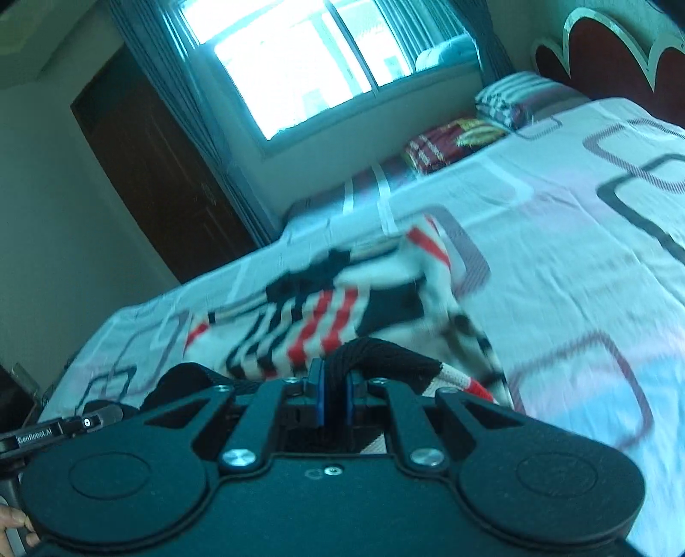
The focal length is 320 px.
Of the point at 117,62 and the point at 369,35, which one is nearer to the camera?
the point at 117,62

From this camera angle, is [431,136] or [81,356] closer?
[81,356]

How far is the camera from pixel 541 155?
0.455 m

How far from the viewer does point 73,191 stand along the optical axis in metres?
1.679

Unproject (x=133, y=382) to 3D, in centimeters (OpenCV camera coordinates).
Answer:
(-42.3, 18.9, 54.9)

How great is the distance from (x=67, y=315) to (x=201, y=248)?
117.3 cm

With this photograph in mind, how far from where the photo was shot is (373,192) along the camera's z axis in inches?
62.43

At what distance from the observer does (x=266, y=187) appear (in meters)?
2.047

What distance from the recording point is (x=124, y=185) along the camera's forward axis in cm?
202.5

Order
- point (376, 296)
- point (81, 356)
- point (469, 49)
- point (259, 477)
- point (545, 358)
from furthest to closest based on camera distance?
point (469, 49)
point (81, 356)
point (376, 296)
point (545, 358)
point (259, 477)

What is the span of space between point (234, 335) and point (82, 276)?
1989 mm

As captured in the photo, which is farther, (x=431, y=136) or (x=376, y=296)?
(x=431, y=136)

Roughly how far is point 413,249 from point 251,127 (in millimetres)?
1883

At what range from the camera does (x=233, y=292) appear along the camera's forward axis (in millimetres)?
631

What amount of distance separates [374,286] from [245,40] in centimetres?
219.7

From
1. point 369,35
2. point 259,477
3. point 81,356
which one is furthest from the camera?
point 369,35

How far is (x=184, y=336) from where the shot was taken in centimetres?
59.4

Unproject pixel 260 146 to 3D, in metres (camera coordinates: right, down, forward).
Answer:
(-0.498, -0.962, 1.909)

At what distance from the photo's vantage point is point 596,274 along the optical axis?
24.1 centimetres

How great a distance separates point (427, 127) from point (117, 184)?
2.355 meters

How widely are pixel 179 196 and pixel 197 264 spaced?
577 mm

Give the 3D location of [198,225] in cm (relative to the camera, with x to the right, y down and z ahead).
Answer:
(-103.7, -50.6, 221.8)

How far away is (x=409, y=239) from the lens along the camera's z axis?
424 mm
